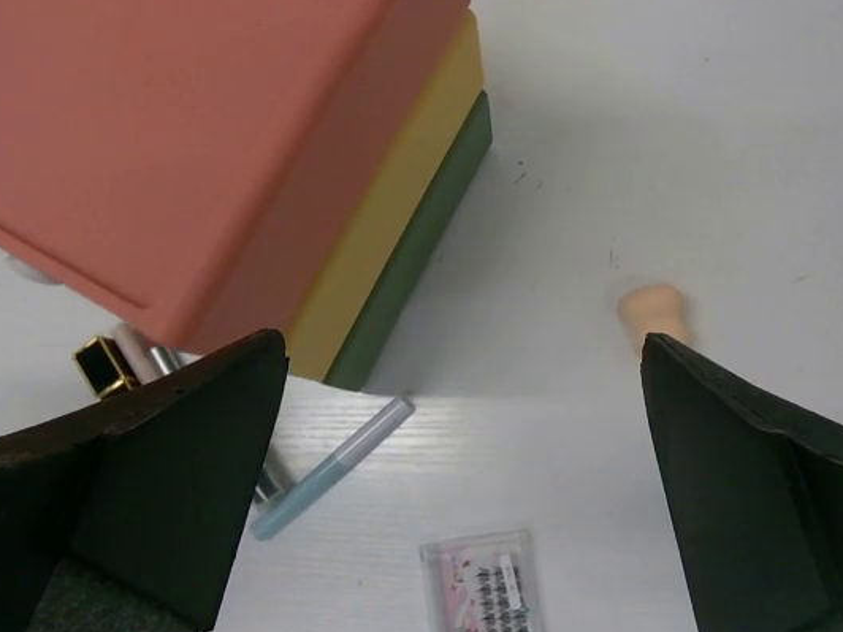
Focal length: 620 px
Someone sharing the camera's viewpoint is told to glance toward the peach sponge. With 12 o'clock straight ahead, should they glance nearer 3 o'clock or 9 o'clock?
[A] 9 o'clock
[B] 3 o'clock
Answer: B
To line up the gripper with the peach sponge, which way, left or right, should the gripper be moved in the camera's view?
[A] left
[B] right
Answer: B
